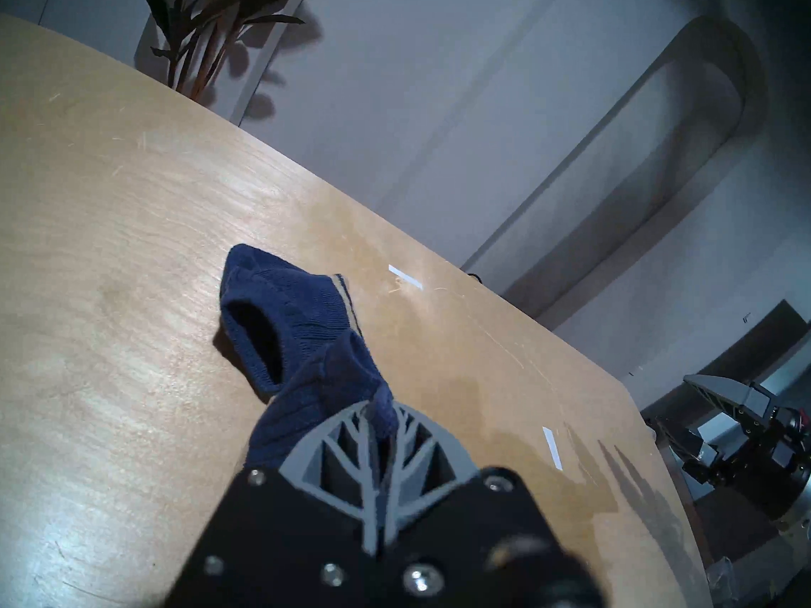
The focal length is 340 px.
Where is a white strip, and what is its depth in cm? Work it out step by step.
Position in the image: (549, 434)
Edge pixels: (546, 427), (561, 470)
Apparent span = sqrt((561 - 546)^2 + (470 - 427)^2) = 46 px
Real span: about 4.2 cm
Distance = focal length * real span / apparent span = 340 * 4.2 / 46 = 31.0 cm
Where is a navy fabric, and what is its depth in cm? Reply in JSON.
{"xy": [283, 312], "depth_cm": 17.7}
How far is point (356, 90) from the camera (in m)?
1.48
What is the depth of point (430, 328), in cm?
32.2
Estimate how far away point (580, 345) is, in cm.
219.0
